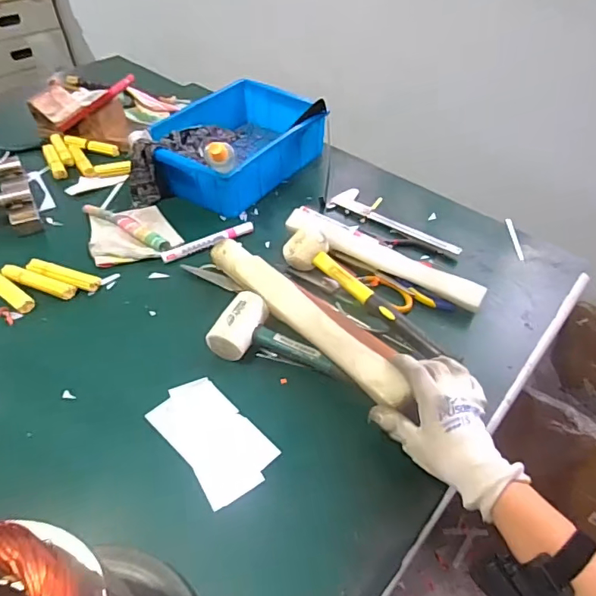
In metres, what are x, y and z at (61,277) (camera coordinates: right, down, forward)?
(-0.313, -0.026, 0.671)

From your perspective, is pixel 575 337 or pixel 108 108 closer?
pixel 108 108

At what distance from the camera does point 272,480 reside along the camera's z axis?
47.9 cm

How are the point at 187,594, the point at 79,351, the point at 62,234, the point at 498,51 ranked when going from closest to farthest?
the point at 187,594, the point at 79,351, the point at 62,234, the point at 498,51

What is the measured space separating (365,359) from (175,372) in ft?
0.742

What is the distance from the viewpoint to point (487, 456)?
0.422 m

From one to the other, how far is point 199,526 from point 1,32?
99.40 inches

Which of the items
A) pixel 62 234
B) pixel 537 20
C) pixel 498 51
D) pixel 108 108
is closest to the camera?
pixel 62 234

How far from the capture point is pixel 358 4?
1.209m

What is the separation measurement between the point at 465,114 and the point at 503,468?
1.087 metres

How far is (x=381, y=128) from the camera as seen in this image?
1377 mm

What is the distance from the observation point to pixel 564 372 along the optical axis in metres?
1.249

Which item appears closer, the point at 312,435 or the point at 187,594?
the point at 187,594

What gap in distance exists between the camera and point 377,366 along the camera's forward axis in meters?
0.500

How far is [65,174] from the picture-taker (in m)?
0.866

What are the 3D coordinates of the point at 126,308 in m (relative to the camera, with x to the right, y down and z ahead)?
(-0.222, 0.016, 0.651)

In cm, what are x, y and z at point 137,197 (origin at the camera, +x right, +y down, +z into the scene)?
(-25.4, -16.1, 80.2)

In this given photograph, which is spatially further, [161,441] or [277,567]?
[161,441]

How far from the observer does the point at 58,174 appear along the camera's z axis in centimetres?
86.4

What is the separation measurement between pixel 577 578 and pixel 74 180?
889 millimetres

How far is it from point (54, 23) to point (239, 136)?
1930 millimetres

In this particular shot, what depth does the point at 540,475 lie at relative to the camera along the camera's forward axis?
0.991 metres

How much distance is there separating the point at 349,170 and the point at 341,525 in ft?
2.149
